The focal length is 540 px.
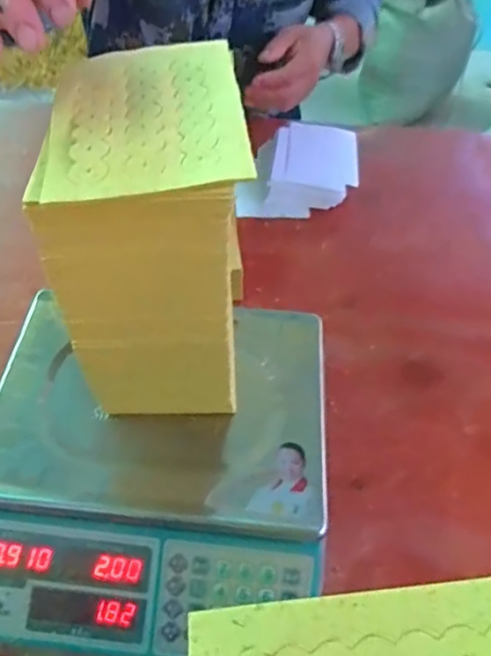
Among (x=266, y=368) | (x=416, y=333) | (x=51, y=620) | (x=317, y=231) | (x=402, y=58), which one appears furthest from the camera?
(x=402, y=58)

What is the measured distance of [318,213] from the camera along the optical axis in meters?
0.823

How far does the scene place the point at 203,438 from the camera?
0.467m

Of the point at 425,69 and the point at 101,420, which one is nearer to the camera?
the point at 101,420

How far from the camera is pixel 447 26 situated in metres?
2.329

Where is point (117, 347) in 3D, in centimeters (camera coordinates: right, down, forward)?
(-9.4, 1.4, 39.5)

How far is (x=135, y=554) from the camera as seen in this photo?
0.428 meters

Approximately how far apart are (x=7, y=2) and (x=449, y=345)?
0.566 meters

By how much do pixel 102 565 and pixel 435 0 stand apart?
2529 millimetres

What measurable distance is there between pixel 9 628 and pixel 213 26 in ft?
2.639

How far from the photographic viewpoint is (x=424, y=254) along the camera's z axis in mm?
765

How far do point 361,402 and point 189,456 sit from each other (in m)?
0.241

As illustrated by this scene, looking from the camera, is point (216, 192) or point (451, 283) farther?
point (451, 283)

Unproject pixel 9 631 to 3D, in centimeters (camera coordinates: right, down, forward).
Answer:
(-18.6, 23.9, 41.3)

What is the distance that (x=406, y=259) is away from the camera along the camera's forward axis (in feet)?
2.490

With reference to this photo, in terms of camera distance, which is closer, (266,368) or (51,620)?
(51,620)

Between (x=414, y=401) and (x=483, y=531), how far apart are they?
151 mm

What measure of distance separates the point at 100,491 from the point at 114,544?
43 mm

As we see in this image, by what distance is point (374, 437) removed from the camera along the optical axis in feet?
1.951

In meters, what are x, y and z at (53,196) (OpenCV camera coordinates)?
(-0.103, -0.070, 0.287)

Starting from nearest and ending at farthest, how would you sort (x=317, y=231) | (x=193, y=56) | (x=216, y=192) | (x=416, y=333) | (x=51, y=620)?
1. (x=216, y=192)
2. (x=193, y=56)
3. (x=51, y=620)
4. (x=416, y=333)
5. (x=317, y=231)

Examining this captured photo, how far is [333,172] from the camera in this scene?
0.832m

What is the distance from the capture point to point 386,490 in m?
0.555
